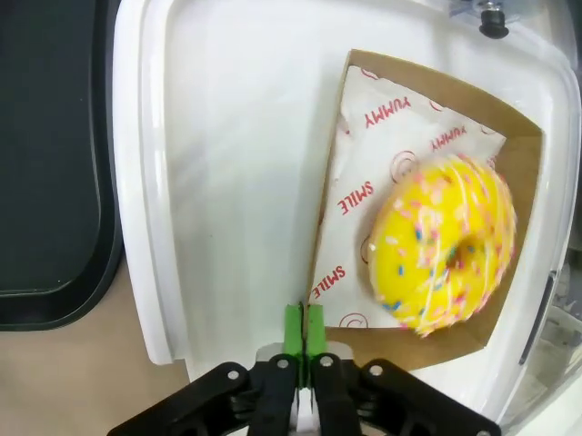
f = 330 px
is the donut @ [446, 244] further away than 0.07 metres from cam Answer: yep
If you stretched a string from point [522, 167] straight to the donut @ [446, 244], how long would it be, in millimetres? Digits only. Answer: 76
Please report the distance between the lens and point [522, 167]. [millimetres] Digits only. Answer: 149
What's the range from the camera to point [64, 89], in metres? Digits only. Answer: 0.109
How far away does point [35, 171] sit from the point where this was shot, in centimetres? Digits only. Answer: 11.4
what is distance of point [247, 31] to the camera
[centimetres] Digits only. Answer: 11.9
